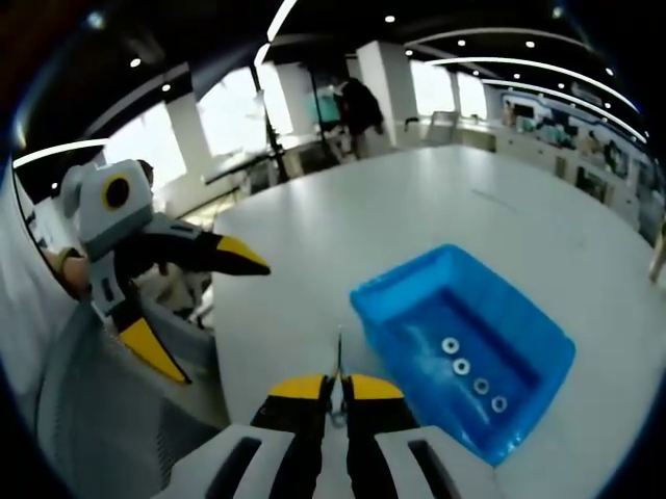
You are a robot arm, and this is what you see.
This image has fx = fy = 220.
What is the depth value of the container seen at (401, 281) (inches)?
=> The range from the camera to the container seen at (401, 281) is 7.6 in.
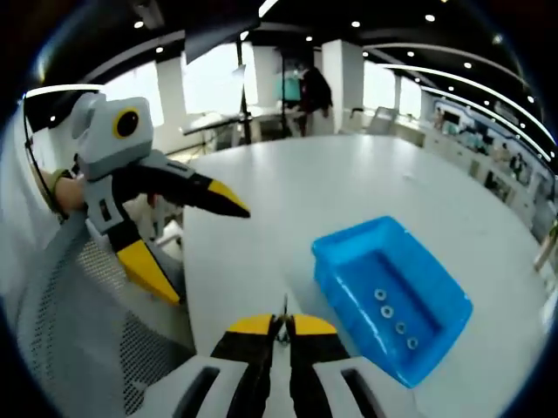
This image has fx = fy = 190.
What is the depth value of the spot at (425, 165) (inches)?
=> The range from the camera to the spot at (425, 165) is 21.3 in.
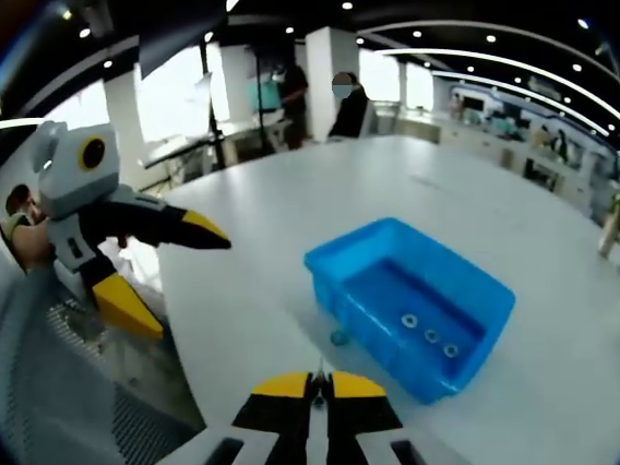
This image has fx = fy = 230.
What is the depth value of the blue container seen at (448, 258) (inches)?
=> The range from the camera to the blue container seen at (448, 258) is 7.8 in.
